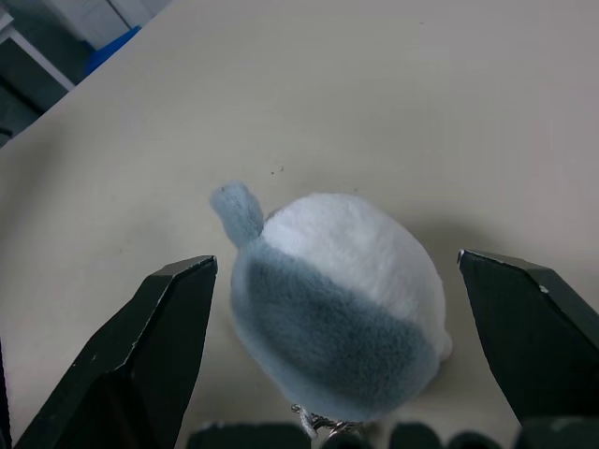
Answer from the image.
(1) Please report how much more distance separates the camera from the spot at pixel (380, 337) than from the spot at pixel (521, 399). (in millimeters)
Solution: 21
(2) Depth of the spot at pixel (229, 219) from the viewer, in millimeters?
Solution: 116
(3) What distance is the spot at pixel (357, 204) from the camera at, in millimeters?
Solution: 117
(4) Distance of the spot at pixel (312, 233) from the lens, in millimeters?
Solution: 109
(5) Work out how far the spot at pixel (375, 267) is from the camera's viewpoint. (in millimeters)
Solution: 102
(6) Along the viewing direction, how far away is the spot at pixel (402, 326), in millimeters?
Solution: 98
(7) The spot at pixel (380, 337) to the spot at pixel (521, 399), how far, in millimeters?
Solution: 33
